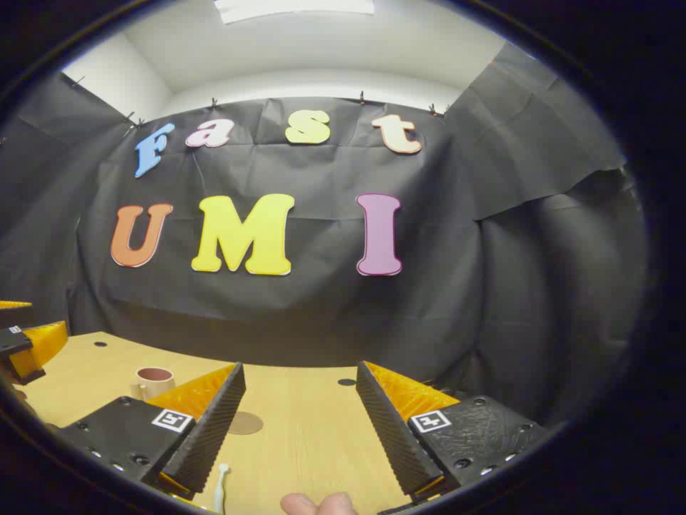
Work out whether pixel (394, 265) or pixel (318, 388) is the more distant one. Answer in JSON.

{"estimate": "pixel (394, 265)"}

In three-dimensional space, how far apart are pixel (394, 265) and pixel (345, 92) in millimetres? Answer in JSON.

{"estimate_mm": 1108}

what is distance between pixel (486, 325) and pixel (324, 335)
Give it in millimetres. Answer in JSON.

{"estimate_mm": 594}

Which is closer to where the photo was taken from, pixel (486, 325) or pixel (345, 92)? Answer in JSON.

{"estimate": "pixel (486, 325)"}

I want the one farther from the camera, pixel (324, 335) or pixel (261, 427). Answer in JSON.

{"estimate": "pixel (324, 335)"}

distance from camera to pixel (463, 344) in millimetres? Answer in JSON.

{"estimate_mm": 707}

